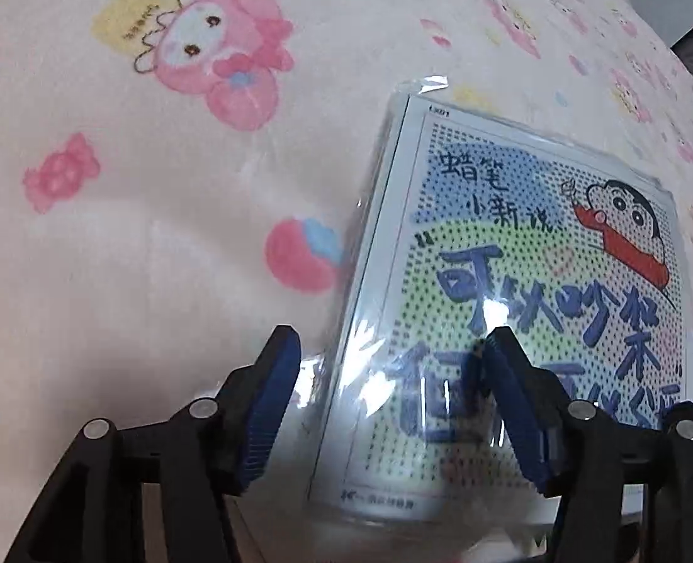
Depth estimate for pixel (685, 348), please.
4.9 inches
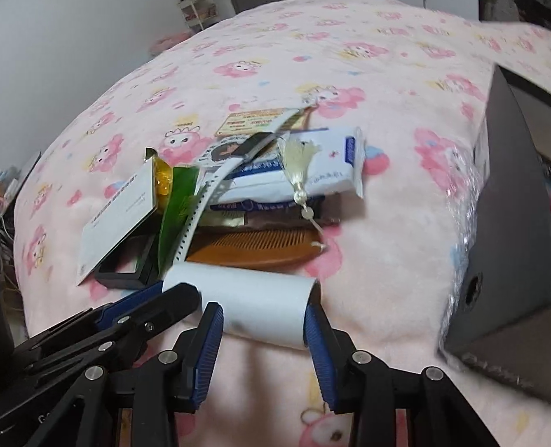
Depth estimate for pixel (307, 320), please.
4.5 inches
